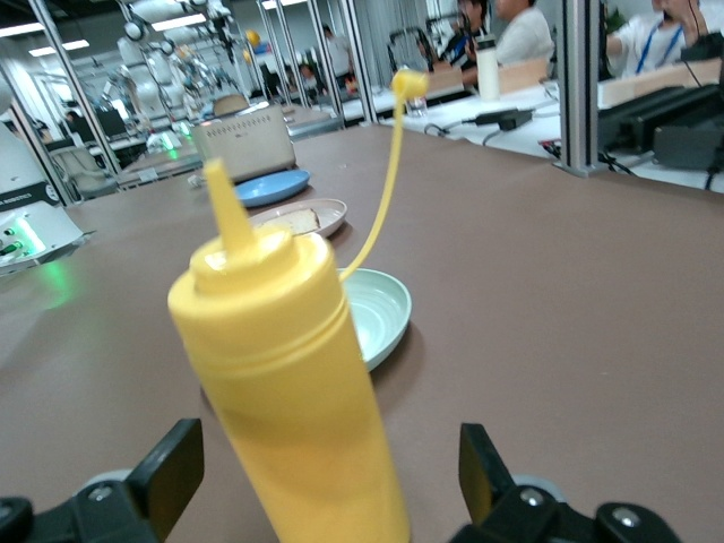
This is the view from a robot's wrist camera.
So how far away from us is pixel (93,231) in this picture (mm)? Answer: That's 1074 millimeters.
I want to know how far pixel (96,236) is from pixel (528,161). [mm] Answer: I'd say 947 millimeters.
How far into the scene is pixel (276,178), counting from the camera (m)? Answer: 1.061 meters or so.
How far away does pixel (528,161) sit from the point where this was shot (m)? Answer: The depth is 0.787 meters.
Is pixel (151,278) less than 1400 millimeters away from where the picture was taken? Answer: Yes.
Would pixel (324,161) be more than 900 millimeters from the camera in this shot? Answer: Yes.
